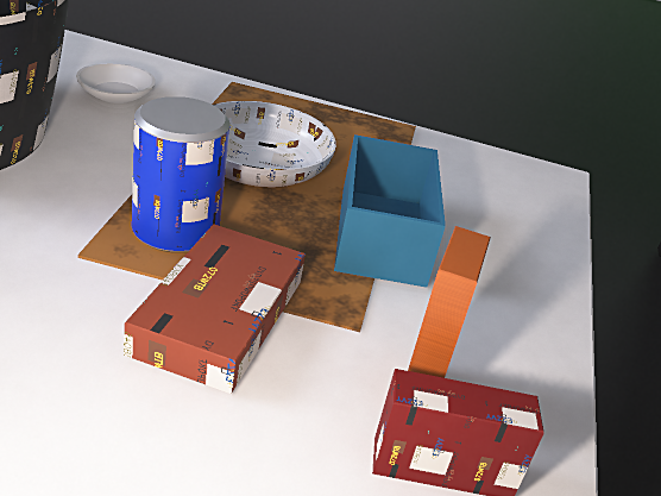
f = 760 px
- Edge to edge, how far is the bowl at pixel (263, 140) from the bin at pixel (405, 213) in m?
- 0.017 metres
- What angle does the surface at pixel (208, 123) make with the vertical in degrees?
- 90 degrees
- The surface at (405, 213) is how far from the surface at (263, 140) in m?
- 0.179 metres
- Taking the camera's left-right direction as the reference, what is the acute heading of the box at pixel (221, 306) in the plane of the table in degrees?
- 72 degrees
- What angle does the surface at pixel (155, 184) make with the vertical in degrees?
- 0 degrees
